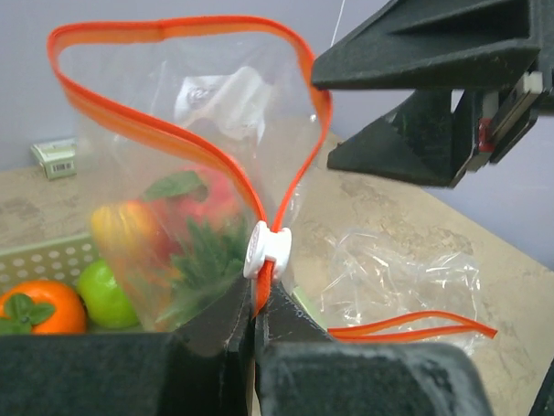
[INFO] camera range to the spot at (516,101): 6.0 inches.
[INFO] depth at the spot at (439,3): 5.5 inches.
[INFO] more distant: the spot at (203,326) or the spot at (2,62): The spot at (2,62).
[INFO] distance from camera to the spot at (60,276): 14.2 inches.
[INFO] the spot at (420,208) depth (from camera): 27.7 inches.
